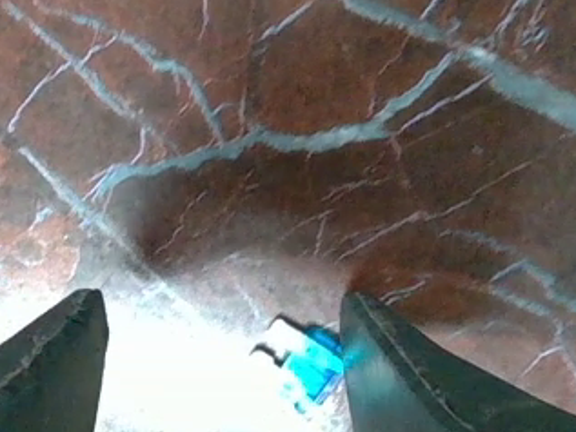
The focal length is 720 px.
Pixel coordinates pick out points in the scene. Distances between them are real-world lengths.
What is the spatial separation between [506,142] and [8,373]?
3.83 inches

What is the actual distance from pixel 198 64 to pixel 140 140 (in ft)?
0.068

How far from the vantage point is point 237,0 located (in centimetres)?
13.6

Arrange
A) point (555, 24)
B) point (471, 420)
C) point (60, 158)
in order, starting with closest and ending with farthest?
point (471, 420), point (555, 24), point (60, 158)

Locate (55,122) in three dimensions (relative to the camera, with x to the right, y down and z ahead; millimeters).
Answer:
(-50, -20, 149)

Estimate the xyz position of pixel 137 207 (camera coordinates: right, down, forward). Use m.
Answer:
(-0.033, -0.002, 0.153)

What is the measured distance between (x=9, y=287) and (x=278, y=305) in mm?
64

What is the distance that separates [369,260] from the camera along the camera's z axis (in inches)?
5.89

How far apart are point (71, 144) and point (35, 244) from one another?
0.087 ft

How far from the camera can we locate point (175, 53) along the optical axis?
141 mm

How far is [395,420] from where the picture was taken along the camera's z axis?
8.7cm

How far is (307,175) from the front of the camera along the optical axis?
14.5cm

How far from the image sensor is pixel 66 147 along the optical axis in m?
0.150

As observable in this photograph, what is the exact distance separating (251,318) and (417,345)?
58mm

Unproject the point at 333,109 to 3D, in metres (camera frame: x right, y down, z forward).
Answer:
(0.009, -0.021, 0.140)

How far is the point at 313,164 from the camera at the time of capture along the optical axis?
0.145 metres

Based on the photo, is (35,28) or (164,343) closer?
(35,28)

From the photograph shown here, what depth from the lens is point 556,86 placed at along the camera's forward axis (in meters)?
0.134

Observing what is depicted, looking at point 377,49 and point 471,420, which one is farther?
point 377,49

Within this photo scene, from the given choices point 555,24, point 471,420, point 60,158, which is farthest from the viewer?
point 60,158

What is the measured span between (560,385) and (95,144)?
110 millimetres

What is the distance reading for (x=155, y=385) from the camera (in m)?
0.168

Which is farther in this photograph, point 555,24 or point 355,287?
point 355,287
